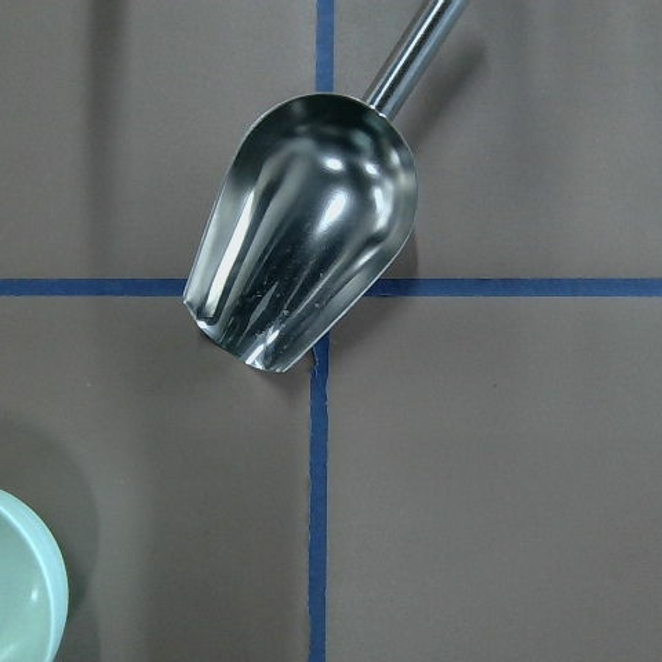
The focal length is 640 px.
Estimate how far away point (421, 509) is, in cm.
35.0
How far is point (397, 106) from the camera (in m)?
0.325
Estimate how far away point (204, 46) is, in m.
0.369
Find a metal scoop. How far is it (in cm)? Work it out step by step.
Location: (299, 229)
Edge pixels: (244, 139), (416, 206)
Span in pixels = √((416 - 244)² + (206 - 139)²) = 185 px
Real span ≈ 9.5 cm
Distance = focal length × real span / span in pixels = 640 × 9.5 / 185 = 32.9 cm
